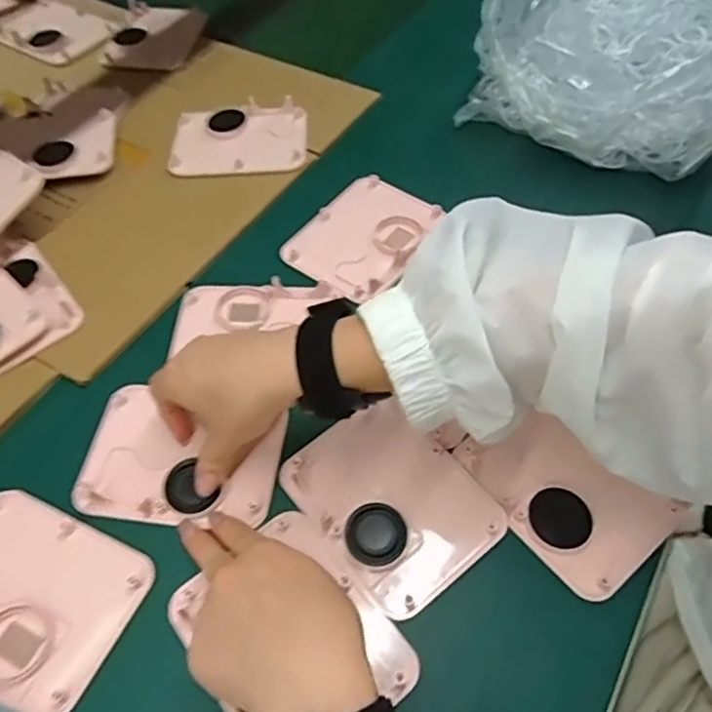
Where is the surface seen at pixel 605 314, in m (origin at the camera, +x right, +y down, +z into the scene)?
(0.112, -0.019, 0.287)

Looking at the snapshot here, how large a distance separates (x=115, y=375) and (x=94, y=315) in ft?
0.203

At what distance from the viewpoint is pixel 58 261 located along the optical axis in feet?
1.724

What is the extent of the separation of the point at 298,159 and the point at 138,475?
1.059ft

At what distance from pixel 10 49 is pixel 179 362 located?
0.565 metres

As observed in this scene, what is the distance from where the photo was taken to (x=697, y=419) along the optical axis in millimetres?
282

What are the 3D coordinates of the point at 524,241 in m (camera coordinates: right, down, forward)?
(0.087, -0.059, 0.331)

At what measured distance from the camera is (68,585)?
0.383 m

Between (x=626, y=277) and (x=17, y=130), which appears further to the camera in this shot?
(x=17, y=130)

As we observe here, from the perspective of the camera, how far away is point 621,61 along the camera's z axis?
540mm

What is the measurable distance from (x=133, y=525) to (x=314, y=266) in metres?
0.243

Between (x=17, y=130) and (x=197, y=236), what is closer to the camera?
(x=197, y=236)

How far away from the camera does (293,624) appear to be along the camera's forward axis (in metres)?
0.285

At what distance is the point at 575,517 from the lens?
396 mm

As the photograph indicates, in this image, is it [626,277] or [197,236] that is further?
[197,236]

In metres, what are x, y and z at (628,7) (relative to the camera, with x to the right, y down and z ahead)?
(0.242, -0.310, 0.569)

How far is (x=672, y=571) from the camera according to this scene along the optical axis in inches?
19.72

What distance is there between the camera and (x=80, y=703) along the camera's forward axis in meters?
0.349

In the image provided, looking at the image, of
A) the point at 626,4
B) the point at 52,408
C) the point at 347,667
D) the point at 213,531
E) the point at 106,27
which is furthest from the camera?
the point at 106,27

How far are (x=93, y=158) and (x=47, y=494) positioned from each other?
1.054 feet

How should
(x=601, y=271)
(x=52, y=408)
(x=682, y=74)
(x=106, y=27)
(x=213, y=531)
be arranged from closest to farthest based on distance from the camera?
(x=601, y=271)
(x=213, y=531)
(x=52, y=408)
(x=682, y=74)
(x=106, y=27)

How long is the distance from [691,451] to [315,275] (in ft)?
1.039

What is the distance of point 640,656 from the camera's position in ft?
1.602
